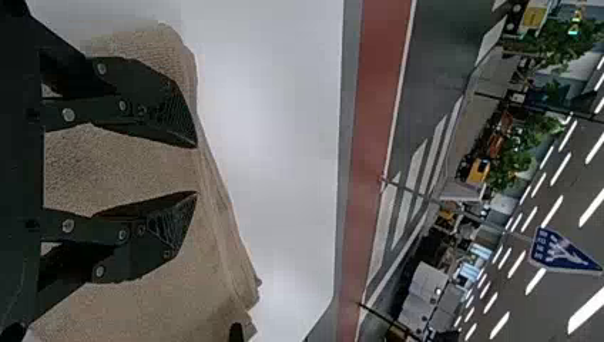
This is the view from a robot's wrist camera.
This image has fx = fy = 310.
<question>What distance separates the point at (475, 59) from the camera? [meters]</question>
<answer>The depth is 5.630 meters.</answer>
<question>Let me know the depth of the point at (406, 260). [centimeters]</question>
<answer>762.0 centimeters or so.</answer>
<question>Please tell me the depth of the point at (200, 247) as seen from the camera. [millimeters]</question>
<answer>Maybe 344 millimeters.</answer>
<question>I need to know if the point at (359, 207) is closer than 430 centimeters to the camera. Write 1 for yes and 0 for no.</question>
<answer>1</answer>
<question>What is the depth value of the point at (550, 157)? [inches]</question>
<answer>Somewhere near 364.2 inches.</answer>
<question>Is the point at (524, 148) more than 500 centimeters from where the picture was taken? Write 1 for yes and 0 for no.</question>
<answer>1</answer>
